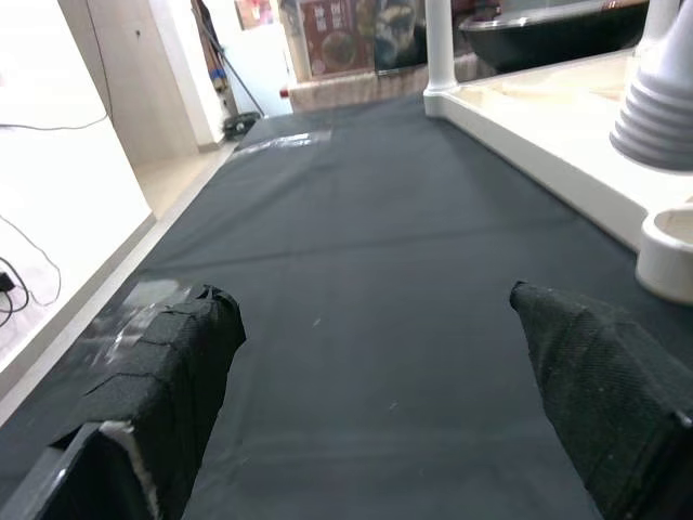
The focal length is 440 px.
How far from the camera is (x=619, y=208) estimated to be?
308 millimetres

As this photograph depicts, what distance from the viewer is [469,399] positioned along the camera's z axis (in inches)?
8.78

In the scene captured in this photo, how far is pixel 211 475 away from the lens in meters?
0.212

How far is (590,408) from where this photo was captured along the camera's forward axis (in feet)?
0.247

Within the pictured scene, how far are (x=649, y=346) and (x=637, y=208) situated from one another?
10.58 inches

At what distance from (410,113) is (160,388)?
717 millimetres

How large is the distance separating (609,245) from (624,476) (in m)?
0.281

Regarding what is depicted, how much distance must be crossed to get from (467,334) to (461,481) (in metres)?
0.093

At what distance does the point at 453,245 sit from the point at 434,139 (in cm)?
28.1

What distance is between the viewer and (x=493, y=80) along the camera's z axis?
0.671 m

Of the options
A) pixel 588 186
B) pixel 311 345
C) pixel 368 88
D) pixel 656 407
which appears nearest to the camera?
pixel 656 407

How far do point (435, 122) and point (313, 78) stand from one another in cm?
68.7

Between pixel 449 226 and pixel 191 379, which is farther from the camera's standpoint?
pixel 449 226

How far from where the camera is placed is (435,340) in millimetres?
263

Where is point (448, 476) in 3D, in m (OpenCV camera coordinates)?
(0.042, 0.094, 0.191)

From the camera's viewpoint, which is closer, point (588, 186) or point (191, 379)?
point (191, 379)

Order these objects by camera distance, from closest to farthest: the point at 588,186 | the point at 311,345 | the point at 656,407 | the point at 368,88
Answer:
the point at 656,407
the point at 311,345
the point at 588,186
the point at 368,88

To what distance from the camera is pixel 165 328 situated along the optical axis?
0.080 meters

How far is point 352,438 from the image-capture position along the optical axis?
0.216 metres

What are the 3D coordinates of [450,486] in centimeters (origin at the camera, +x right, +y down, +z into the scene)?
(4.2, 9.7, 18.6)

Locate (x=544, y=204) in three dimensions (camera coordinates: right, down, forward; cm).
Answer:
(16.6, -4.8, 37.6)

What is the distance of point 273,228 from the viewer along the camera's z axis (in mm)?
436

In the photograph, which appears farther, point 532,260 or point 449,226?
point 449,226
